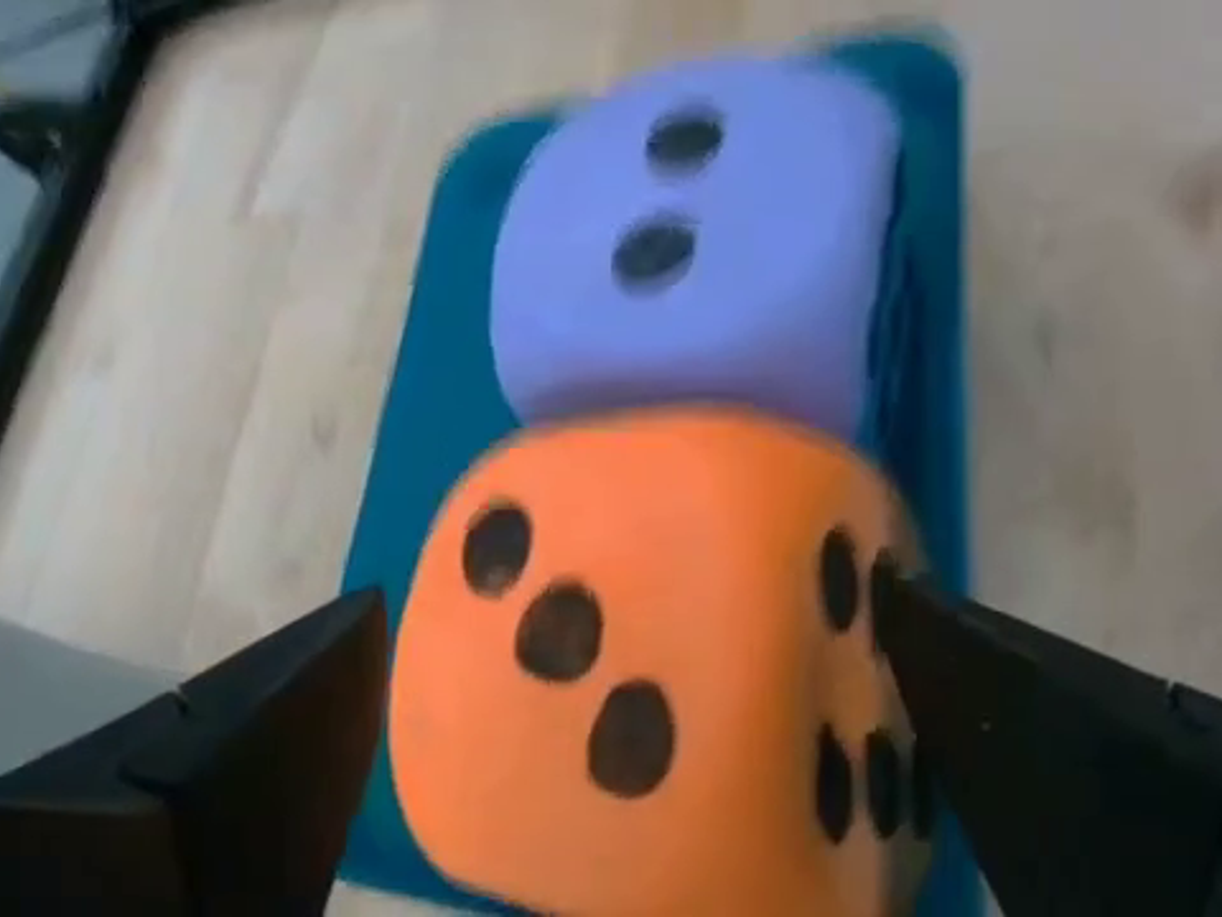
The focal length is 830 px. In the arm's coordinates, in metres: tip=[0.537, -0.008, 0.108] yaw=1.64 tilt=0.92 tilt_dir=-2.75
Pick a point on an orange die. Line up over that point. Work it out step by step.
Orange die: at (665, 648)
Going straight down, the gripper lands at: (667, 643)
Offset right in the picture ≈ -0.001 m
Offset up in the picture ≈ 0.000 m
Picture right, in the arm's axes = (cos(yaw), sin(yaw)) = (cos(1.64), sin(1.64)) = (-0.069, 0.998)
Picture up, in the arm's axes = (-sin(yaw), cos(yaw)) = (-0.998, -0.069)
Move = offset right * picture right + offset up * picture up = -0.001 * (-0.069, 0.998) + 0.000 * (-0.998, -0.069) = (0.000, -0.001) m
New position = tip + move = (0.537, -0.008) + (0.000, -0.001) = (0.537, -0.009) m
Length of the move = sqrt(0.000^2 + (-0.001)^2) = 0.001 m
Already lined up (within 0.02 m)? 0.001 < 0.02, so yes
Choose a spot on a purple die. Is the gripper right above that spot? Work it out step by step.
Purple die: at (683, 243)
Going straight down, the gripper lands at: (667, 643)
Offset right in the picture ≈ 0.009 m
Offset up in the picture ≈ 0.076 m
Picture right, in the arm's axes = (cos(yaw), sin(yaw)) = (cos(1.64), sin(1.64)) = (-0.069, 0.998)
Picture up, in the arm's axes = (-sin(yaw), cos(yaw)) = (-0.998, -0.069)
Move = offset right * picture right + offset up * picture up = 0.009 * (-0.069, 0.998) + 0.076 * (-0.998, -0.069) = (-0.076, 0.004) m
New position = tip + move = (0.537, -0.008) + (-0.076, 0.004) = (0.461, -0.004) m
Length of the move = sqrt((-0.076)^2 + 0.004^2) = 0.076 m
Lined up (within 0.02 m)? 0.076 >= 0.02, so no
